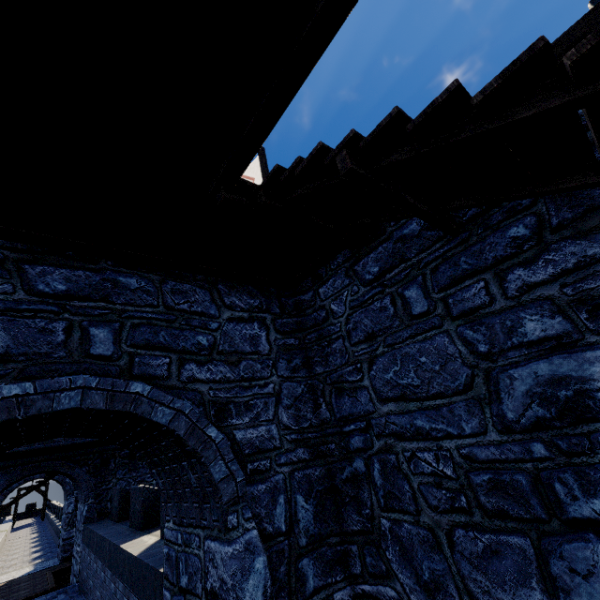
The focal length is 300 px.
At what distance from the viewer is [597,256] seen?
2330 millimetres

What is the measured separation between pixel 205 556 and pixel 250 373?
2005 millimetres

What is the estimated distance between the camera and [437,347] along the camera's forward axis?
322 centimetres

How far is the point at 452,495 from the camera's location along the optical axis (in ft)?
9.59

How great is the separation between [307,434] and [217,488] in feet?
4.60

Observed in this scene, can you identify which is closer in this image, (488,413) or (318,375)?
(488,413)

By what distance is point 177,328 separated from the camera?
12.2 feet

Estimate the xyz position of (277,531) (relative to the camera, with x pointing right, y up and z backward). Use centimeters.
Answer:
(-26, -262, -340)

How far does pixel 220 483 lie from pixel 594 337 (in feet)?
11.8

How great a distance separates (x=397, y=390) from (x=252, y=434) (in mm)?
1848

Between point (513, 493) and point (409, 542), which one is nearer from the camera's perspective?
point (513, 493)

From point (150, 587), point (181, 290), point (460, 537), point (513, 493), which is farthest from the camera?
point (150, 587)

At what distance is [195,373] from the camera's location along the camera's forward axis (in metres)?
3.61

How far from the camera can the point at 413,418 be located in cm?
332

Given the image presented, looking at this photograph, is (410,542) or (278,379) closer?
(410,542)

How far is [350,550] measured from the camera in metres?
3.64

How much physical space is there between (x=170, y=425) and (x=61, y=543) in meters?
20.4

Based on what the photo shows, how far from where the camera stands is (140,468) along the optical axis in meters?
12.5

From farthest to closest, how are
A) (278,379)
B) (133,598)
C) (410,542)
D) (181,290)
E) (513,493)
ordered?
(133,598) → (278,379) → (181,290) → (410,542) → (513,493)

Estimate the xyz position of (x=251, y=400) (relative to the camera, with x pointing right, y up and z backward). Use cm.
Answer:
(-63, -131, -390)

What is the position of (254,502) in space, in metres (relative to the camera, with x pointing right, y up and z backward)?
(-0.51, -2.28, -3.39)

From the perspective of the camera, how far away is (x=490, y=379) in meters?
2.79

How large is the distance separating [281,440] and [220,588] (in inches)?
59.0
